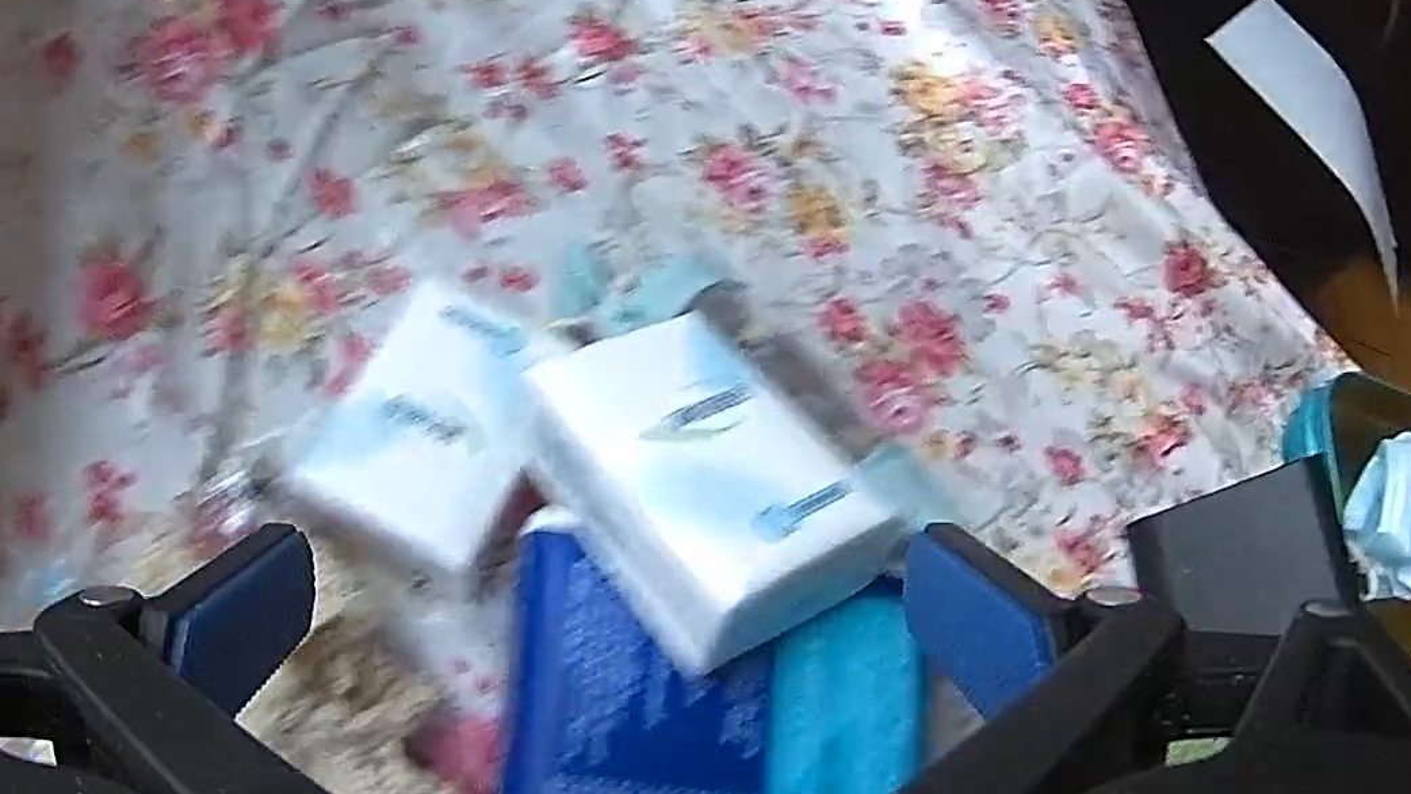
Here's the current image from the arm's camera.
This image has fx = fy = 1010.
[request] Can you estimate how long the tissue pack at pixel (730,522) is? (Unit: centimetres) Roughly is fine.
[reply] 7 centimetres
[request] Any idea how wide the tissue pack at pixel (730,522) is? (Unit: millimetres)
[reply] 50 millimetres
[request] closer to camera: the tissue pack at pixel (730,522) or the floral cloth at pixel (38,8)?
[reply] the tissue pack
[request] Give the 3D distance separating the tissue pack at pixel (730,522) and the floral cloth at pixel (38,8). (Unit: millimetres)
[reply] 235 millimetres
